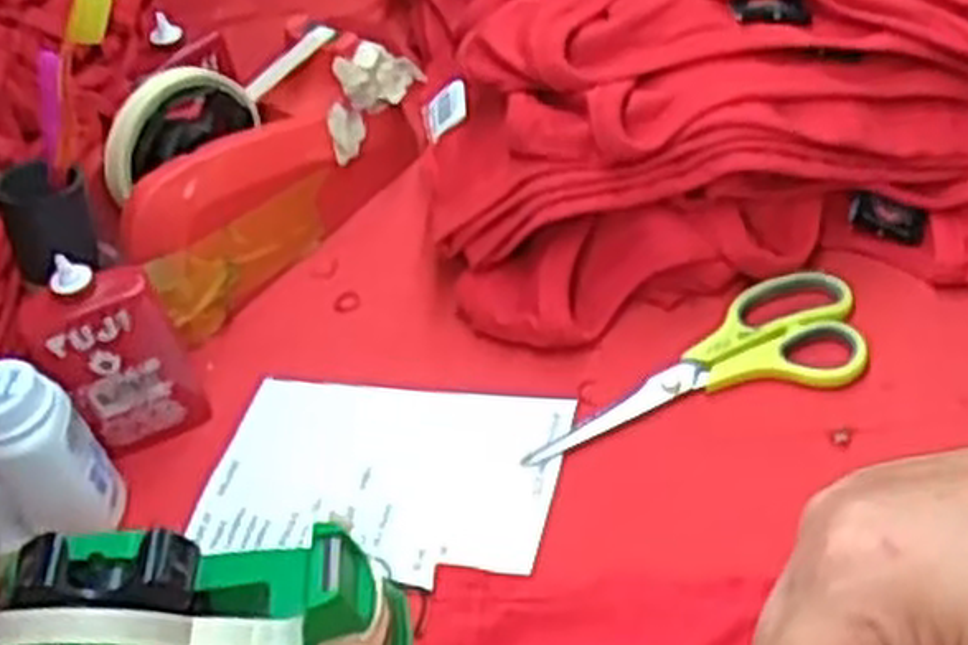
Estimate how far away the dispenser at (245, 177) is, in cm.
68.6
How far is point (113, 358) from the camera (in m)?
0.58
